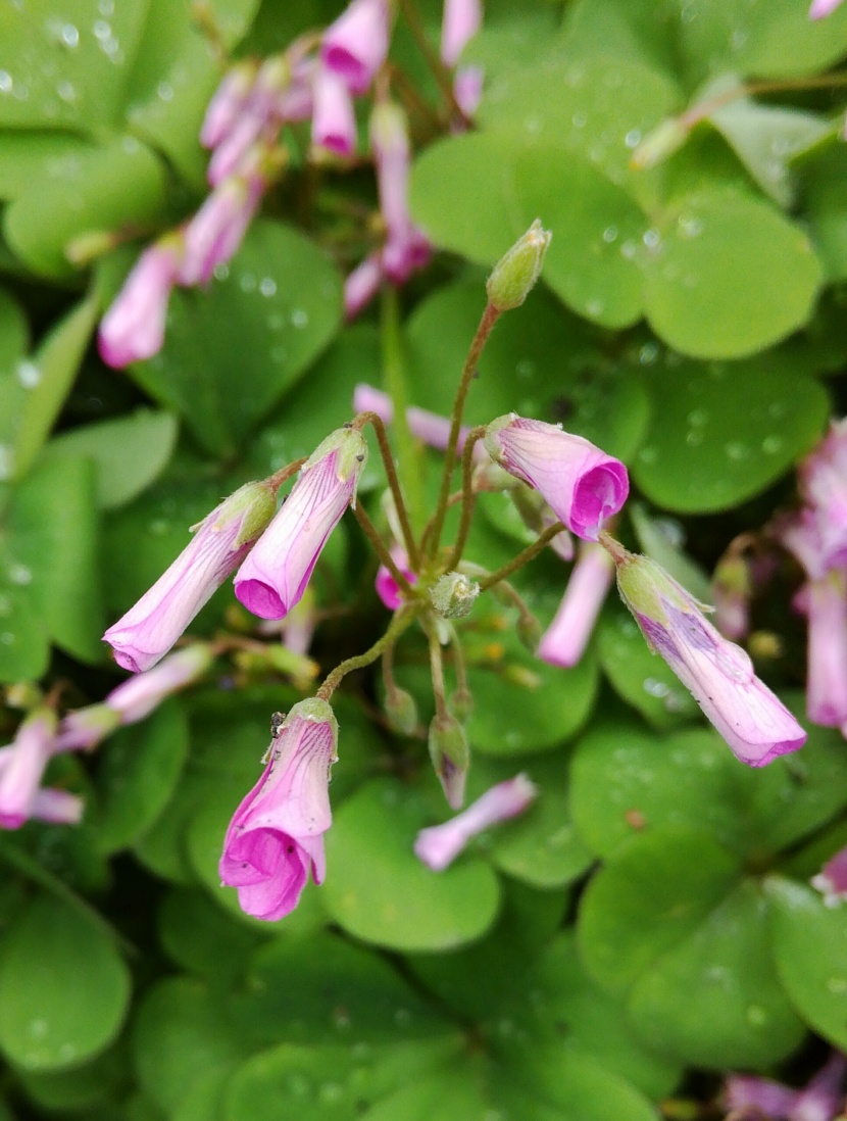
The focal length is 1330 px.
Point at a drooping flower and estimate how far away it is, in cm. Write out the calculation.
Location: (706, 662)
Edges: (603, 536), (782, 753)
Size in the image = sqrt((782 - 603)^2 + (753 - 536)^2) = 281 px
Physical size: about 1.9 cm
Distance from the camera = focal length * physical size / size in the image = 1330 * 1.9 / 281 = 9.0 cm
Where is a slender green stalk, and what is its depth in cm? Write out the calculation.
Location: (456, 421)
Edges: (430, 555), (488, 304)
Size in the image = sqrt((488 - 430)^2 + (555 - 304)^2) = 258 px
Physical size: about 1.8 cm
Distance from the camera = focal length * physical size / size in the image = 1330 * 1.8 / 258 = 9.3 cm
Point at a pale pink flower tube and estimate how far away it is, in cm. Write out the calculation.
Location: (285, 817)
Edges: (255, 916), (318, 700)
Size in the image = sqrt((318 - 255)^2 + (916 - 700)^2) = 225 px
Physical size: about 1.4 cm
Distance from the camera = focal length * physical size / size in the image = 1330 * 1.4 / 225 = 8.3 cm
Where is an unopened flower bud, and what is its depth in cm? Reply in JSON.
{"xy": [449, 758], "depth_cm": 10.0}
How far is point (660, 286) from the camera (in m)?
0.125
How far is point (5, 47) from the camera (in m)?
0.144
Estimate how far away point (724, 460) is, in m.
0.129
